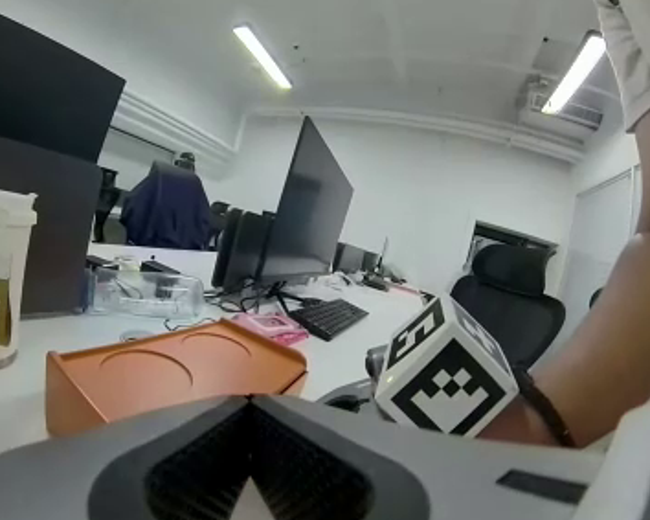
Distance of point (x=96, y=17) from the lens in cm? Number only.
171

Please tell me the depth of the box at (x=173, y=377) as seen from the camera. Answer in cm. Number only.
21

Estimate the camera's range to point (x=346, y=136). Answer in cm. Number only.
396

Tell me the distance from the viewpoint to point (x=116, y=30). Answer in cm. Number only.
199

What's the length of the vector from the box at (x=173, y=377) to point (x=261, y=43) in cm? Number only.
326

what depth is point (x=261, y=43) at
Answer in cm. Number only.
240

